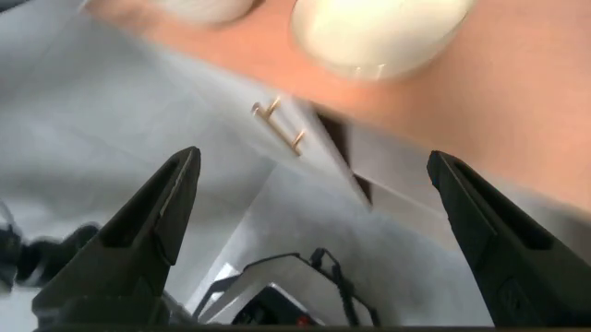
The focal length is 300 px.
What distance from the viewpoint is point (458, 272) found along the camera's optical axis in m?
0.81

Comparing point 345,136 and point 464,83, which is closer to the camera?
point 464,83

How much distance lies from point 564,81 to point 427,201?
12.14 inches

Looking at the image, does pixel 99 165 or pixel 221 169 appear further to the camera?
pixel 221 169

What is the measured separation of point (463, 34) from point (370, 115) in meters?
0.10

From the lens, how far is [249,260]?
107.1 centimetres

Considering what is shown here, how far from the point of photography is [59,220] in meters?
0.67

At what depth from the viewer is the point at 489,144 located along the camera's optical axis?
19.9 cm

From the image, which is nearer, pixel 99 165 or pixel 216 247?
pixel 99 165

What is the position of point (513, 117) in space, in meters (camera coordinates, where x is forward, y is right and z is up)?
(0.199, 0.145, 0.032)

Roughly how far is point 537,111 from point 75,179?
77.3 cm

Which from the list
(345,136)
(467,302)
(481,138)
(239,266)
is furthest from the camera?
(239,266)

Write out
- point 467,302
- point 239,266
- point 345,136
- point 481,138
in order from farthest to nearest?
point 239,266, point 467,302, point 345,136, point 481,138

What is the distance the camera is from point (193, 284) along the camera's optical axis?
3.630ft

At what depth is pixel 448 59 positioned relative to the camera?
232 mm

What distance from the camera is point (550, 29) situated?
8.32 inches

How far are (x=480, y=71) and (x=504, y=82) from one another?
0.059ft

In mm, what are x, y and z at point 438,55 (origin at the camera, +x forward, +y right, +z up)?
(236, 112, 86)

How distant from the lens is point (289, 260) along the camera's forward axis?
0.79 meters

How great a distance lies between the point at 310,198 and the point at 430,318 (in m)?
0.49

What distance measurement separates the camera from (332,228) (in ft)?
3.22

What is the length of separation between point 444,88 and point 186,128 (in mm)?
689

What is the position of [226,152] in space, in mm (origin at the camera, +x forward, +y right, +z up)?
(930, -209, 41)
